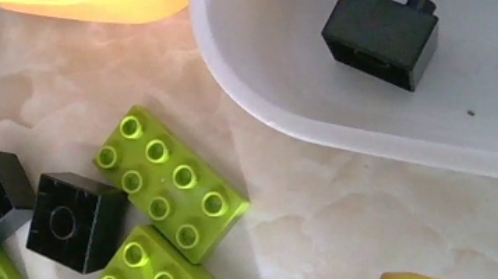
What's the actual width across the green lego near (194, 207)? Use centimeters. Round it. I'd say 3 cm.
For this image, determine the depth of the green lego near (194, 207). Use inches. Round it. Somewhere near 8 in.
